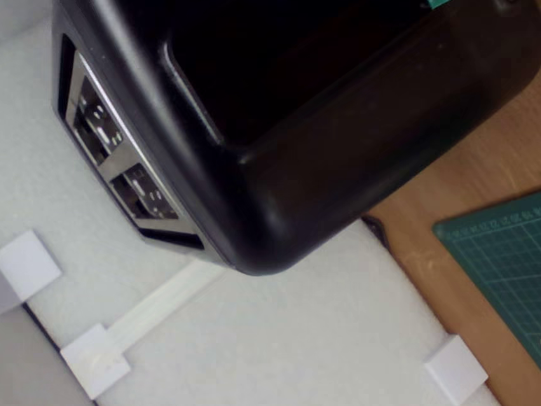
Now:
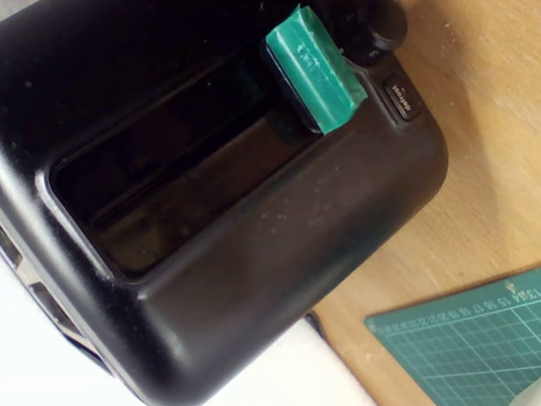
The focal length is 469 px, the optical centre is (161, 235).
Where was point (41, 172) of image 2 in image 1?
[161, 42]
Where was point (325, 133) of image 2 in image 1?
[433, 8]
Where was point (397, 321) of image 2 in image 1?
[468, 225]
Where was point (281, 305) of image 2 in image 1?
[372, 180]
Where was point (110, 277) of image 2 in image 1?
[221, 141]
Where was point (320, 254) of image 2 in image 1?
[413, 133]
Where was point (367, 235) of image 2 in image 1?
[460, 118]
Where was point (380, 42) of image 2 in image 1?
out of view
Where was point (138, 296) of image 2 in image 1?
[242, 160]
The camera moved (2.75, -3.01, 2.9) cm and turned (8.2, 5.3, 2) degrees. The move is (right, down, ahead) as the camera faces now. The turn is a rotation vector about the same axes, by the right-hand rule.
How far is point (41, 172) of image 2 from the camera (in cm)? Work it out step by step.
Same point in image 1: (161, 42)
Lens distortion: small
With the camera's turn undone = (161, 42) rotated by (-8.2, -5.3, -2) degrees = (113, 117)
Disparity in x = 113 - 41 = 72 px
Pixels from centre = 113 - 161 = -48 px
Depth = (focal length * move right - pixels from centre * move ahead) / disparity = (469 * 2.75 - (-48) * 2.9) / 72 = (1289.75 - (-139.2)) / 72 = 1428.95 / 72 = 19.8 cm
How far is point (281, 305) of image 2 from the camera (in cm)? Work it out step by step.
Same point in image 1: (372, 180)
Lens distortion: small
With the camera's turn undone = (372, 180) rotated by (-8.2, -5.3, -2) degrees = (320, 242)
Disparity in y = 242 - 305 = -63 px
Pixels from centre = 242 - 235 = 7 px
Depth = (focal length * move down - pixels from centre * move ahead) / disparity = (469 * (-3.01) - 7 * 2.9) / (-63) = (-1411.69 - 20.3) / (-63) = -1431.99 / (-63) = 22.7 cm
